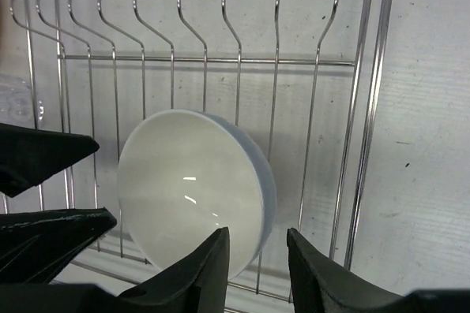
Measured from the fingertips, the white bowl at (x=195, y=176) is 0.114 m away.
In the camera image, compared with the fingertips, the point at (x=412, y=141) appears higher.
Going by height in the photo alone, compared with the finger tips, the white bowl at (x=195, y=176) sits higher.
